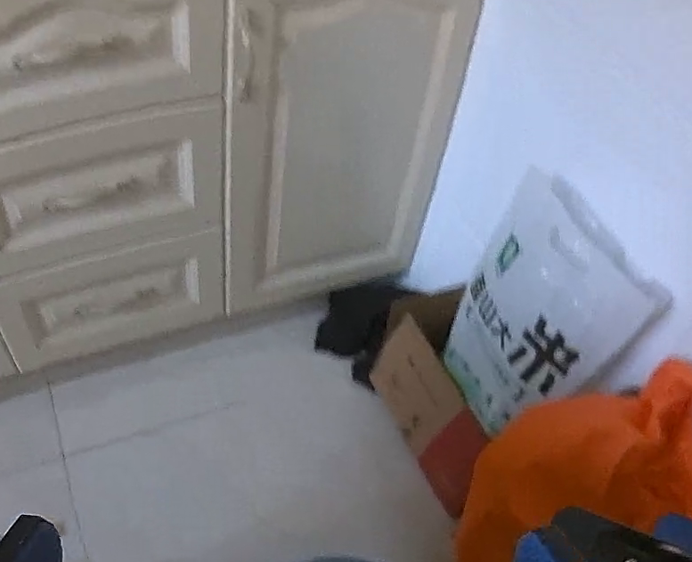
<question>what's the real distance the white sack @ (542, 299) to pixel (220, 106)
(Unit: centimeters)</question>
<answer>52.0 centimeters.</answer>
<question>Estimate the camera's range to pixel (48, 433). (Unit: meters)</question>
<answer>0.895 meters.</answer>
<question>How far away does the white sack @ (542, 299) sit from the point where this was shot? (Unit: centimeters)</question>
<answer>73.0 centimeters.</answer>
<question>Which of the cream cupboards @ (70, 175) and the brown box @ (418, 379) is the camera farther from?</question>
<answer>The brown box.</answer>
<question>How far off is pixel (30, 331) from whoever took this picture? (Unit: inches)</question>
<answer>33.3 inches.</answer>
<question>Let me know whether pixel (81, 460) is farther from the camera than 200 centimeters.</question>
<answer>No.</answer>
